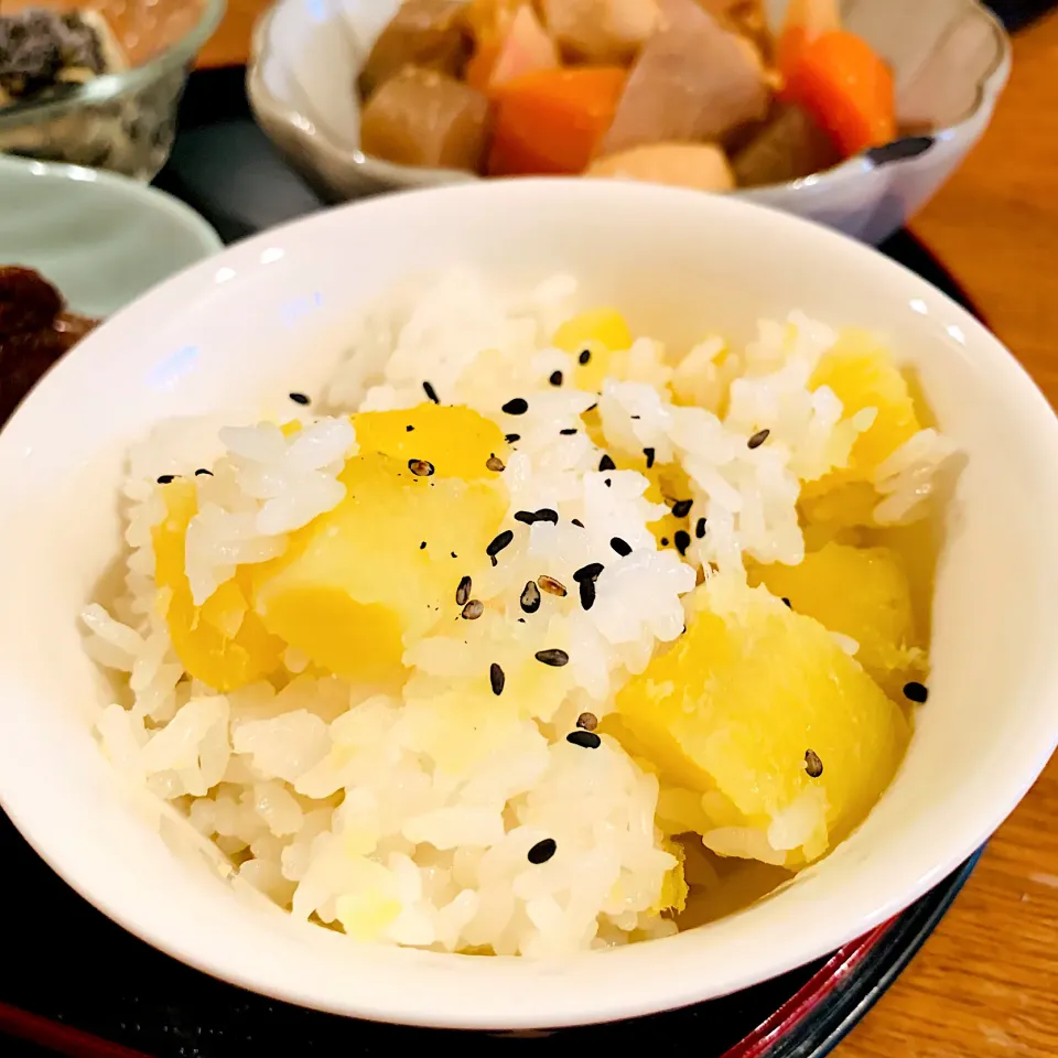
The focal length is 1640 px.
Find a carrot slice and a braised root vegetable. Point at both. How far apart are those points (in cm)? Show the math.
Carrot slice: at (553, 119), depth ≈ 28.5 cm
Braised root vegetable: at (670, 165), depth ≈ 27.0 cm
Gap in the image plane ≈ 2.2 cm
Depth gap = 28.5 − 27.0 = 1.5 cm
Distance = √(gap in the image plane² + depth gap²) = √(2.2² + 1.5²) = 2.7 cm
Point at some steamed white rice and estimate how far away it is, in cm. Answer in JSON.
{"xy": [407, 756], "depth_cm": 18.3}
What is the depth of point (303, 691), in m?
0.190
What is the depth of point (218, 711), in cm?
18.9
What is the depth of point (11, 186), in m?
0.289
